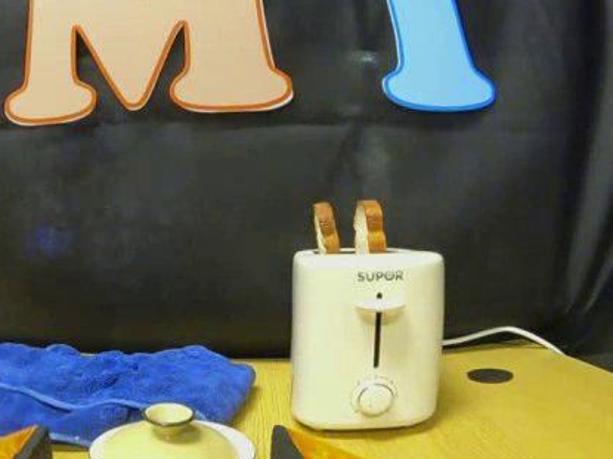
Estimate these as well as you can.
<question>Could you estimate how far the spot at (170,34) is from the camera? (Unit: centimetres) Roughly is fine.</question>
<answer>~55 centimetres</answer>
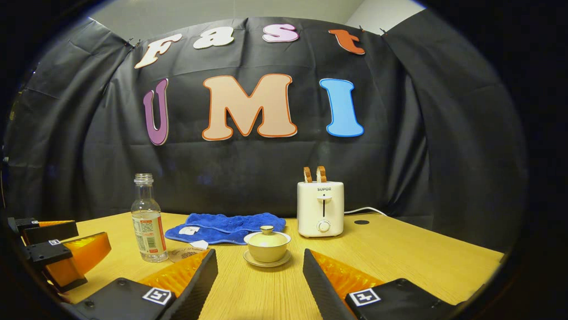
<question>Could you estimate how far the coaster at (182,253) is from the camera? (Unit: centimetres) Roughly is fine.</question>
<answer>~30 centimetres</answer>
